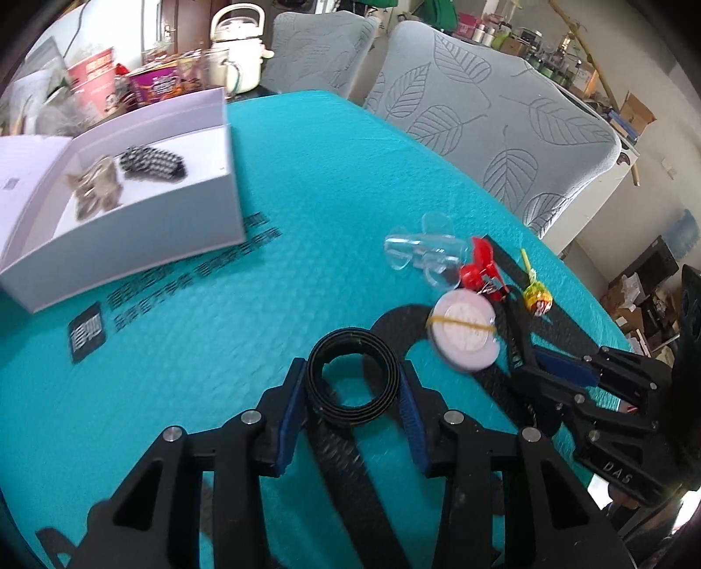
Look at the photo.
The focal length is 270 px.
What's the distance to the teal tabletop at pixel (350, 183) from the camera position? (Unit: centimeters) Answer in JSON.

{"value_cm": 22.8}

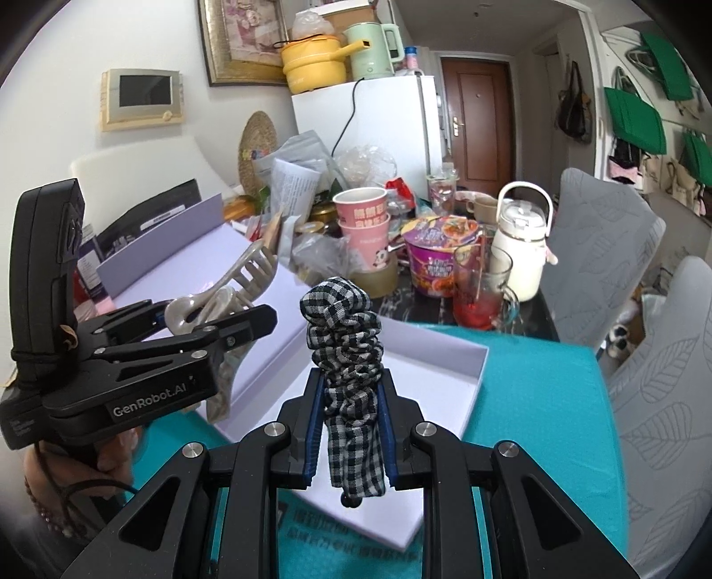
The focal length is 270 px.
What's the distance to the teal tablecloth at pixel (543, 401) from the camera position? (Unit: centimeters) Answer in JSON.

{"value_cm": 24.6}

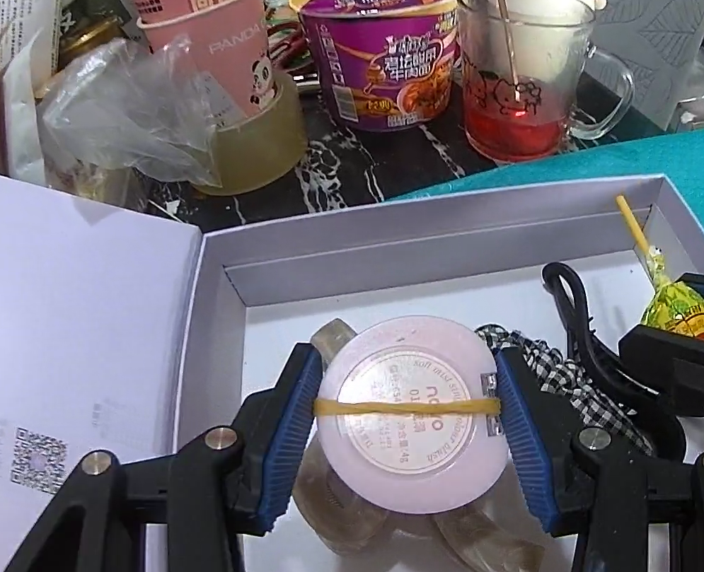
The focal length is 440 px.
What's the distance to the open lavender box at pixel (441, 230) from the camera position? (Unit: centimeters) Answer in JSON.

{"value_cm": 18.4}

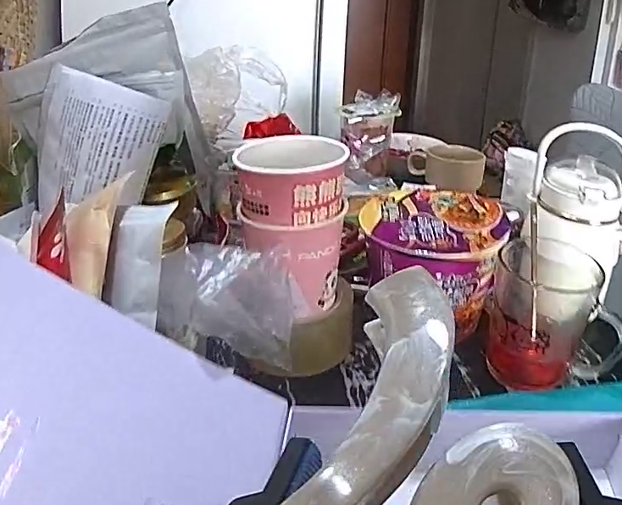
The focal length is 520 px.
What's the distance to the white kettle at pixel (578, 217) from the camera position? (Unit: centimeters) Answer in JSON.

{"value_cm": 41.1}

